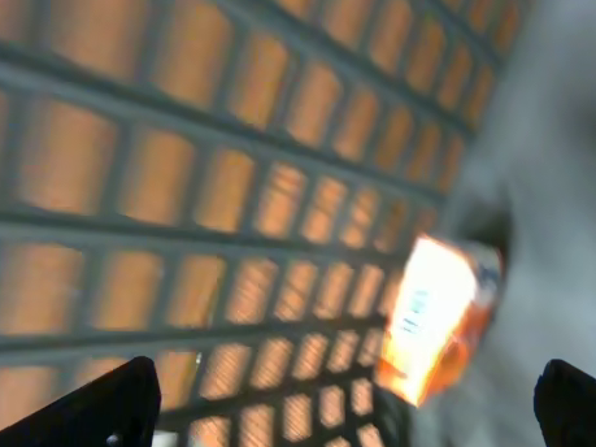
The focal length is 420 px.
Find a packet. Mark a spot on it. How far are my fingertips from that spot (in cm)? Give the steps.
Where the fingertips would meet: at (341, 382), depth: about 9.5 cm
Packet: at (438, 322), depth: about 18.1 cm
Forward = object depth - fingertip depth = 18.1 - 9.5 = 8.6 cm
Right of the fingertips: about 4.1 cm
Down from the fingertips: about 0.4 cm
Straight-line distance = sqrt(forward^2 + right^2 + down^2) = sqrt(8.6^2 + 4.1^2 + 0.4^2) = 9.5 cm
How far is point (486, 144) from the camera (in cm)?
21.6
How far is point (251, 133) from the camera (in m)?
0.133
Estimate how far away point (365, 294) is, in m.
0.210
